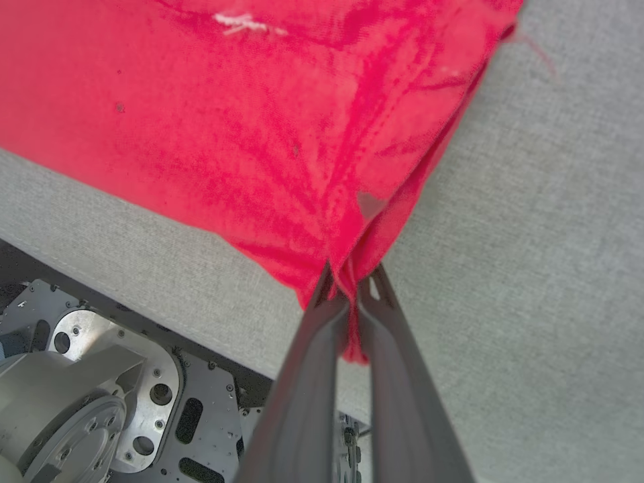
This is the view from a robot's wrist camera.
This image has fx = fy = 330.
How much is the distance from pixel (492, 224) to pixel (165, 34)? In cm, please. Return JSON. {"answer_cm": 15.2}
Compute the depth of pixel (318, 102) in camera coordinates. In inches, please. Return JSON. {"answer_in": 4.9}
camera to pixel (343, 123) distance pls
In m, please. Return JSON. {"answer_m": 0.123}
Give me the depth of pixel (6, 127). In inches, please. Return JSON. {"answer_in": 6.4}
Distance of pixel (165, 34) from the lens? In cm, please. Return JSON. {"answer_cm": 13.4}
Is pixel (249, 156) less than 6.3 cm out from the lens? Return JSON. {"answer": false}
